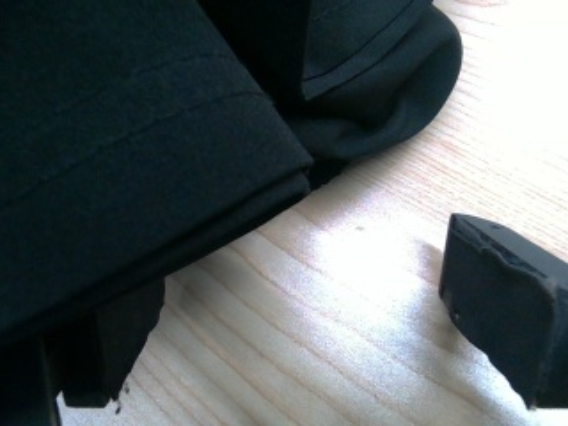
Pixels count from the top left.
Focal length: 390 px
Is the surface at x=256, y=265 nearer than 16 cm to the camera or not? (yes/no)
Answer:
Yes.
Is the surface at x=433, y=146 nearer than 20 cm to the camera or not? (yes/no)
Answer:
Yes.
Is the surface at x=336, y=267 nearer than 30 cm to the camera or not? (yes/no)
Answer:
Yes.
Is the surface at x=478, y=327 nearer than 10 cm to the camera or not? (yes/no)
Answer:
Yes.
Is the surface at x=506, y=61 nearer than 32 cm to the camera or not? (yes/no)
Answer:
Yes.
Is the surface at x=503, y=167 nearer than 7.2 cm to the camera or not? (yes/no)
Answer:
No.
